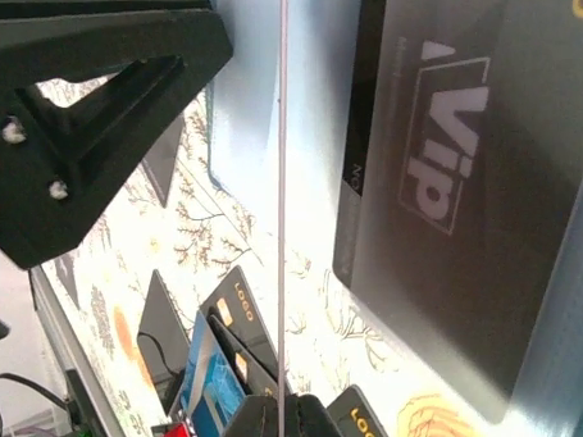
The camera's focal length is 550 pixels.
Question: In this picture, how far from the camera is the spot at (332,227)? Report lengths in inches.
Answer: I'd estimate 5.1 inches.

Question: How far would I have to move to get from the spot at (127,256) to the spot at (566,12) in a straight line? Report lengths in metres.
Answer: It's about 0.291 metres.

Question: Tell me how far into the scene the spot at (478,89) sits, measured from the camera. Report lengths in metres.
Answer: 0.086 metres.

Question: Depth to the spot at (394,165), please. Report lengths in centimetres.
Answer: Maybe 10.7 centimetres.

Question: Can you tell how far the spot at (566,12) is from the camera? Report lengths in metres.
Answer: That's 0.073 metres.

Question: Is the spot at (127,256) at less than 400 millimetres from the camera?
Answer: Yes.

